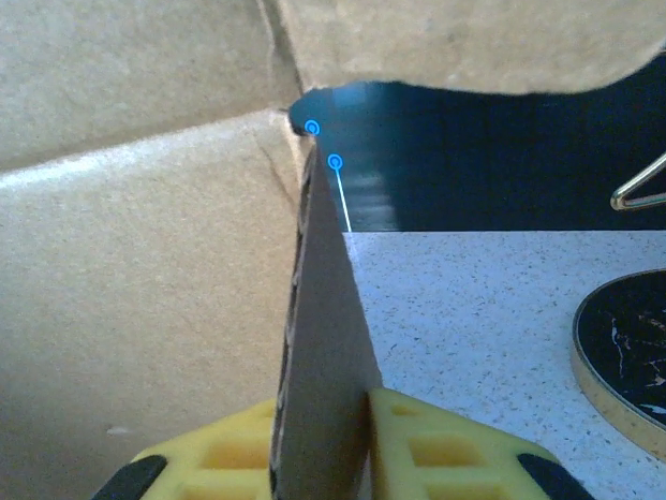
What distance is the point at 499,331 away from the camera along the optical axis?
0.978 feet

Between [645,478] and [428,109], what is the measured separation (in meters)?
0.31

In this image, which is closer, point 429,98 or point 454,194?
point 429,98

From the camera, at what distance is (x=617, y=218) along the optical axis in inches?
14.59

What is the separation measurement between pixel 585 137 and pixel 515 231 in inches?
4.06

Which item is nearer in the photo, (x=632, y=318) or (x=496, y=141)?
(x=632, y=318)

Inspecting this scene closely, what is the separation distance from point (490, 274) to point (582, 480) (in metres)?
0.18

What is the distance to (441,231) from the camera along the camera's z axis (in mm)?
446

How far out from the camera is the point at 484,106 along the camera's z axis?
370 mm

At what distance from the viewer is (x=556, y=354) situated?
0.27 m

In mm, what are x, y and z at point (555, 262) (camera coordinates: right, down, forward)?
(188, 11, 354)

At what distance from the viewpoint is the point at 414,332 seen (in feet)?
1.04

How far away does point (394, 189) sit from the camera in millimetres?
447

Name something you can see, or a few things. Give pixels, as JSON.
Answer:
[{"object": "box wall", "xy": [127, 317]}]

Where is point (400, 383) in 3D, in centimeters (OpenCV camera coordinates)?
(4.5, 8.9, 27.7)

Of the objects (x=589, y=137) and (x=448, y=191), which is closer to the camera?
(x=589, y=137)

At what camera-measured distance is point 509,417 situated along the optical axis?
0.776 feet

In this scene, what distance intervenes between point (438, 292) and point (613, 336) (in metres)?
0.14
